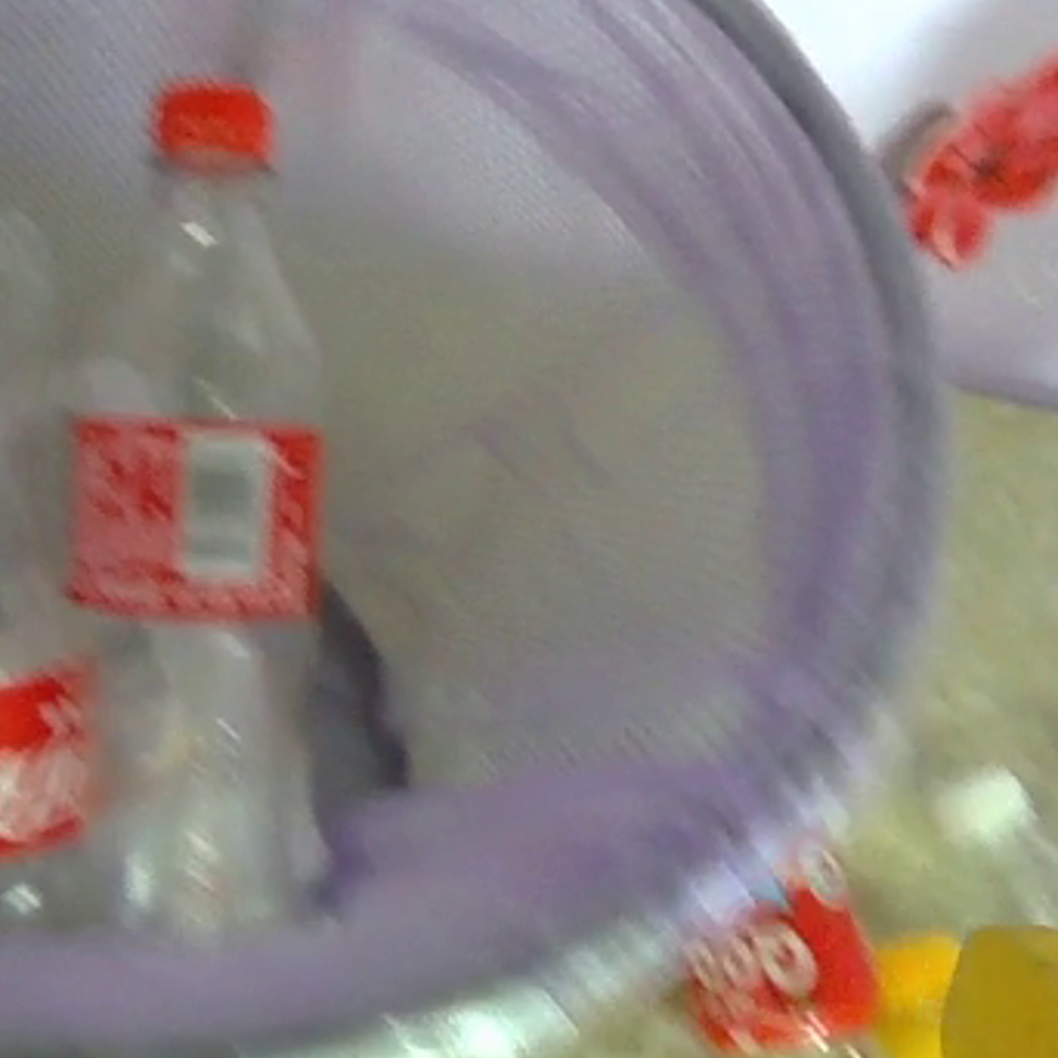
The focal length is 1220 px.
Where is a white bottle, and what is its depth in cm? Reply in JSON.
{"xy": [196, 515], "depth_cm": 28.4}
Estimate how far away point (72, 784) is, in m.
0.313
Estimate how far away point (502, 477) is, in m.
0.325
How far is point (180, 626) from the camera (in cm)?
29.3
